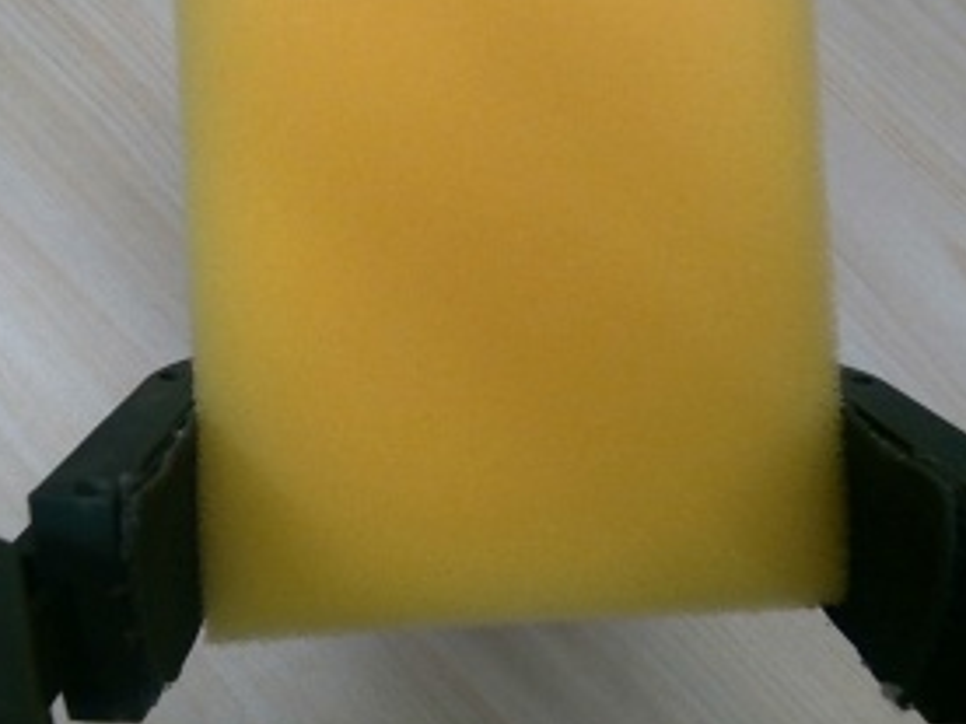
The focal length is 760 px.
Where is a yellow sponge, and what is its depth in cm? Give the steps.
Location: (516, 389)
Edges: (194, 286), (823, 261)
Size in the image = √((823 - 194)² + (286 - 261)²) = 629 px
True size ≈ 6.7 cm
Depth = focal length · true size / size in the image = 760 · 6.7 / 629 = 8.1 cm
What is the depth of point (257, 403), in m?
0.080
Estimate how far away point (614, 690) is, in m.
0.161
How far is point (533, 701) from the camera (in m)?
0.160
